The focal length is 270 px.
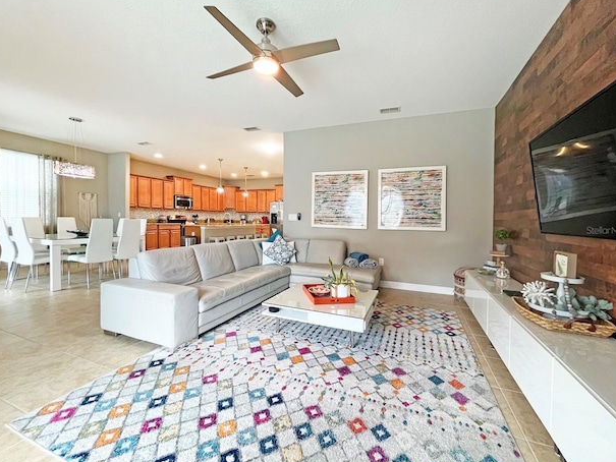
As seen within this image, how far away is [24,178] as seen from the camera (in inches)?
209

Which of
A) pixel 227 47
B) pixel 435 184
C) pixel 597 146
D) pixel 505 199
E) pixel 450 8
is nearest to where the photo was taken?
pixel 597 146

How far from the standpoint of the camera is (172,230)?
25.1ft

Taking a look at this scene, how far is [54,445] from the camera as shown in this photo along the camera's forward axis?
1292 millimetres

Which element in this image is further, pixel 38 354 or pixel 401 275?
pixel 401 275

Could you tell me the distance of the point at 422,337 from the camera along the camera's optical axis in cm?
257

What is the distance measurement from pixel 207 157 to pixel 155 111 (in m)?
3.01

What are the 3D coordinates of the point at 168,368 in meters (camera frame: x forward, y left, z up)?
(1.98, 1.05, -1.03)

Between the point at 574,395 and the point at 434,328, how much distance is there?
70.6 inches

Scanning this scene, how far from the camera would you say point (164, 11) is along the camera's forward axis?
6.76 ft

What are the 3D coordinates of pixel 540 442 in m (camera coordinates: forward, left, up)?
(1.39, -1.18, -1.08)

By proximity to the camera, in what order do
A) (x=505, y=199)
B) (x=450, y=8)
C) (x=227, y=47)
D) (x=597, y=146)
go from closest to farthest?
(x=597, y=146) → (x=450, y=8) → (x=227, y=47) → (x=505, y=199)

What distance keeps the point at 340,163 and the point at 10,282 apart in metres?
5.55

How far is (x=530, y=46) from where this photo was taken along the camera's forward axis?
2.46 m

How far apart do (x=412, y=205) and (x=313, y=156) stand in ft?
6.41

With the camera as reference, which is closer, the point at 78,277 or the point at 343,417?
the point at 343,417

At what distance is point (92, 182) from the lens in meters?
6.51

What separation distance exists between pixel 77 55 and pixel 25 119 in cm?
312

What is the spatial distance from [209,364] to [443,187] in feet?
12.8

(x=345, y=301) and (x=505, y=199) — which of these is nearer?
(x=345, y=301)

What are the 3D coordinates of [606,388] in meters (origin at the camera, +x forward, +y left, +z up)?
(0.97, -1.06, -0.56)

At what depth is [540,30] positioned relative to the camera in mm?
2259

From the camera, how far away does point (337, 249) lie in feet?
14.6
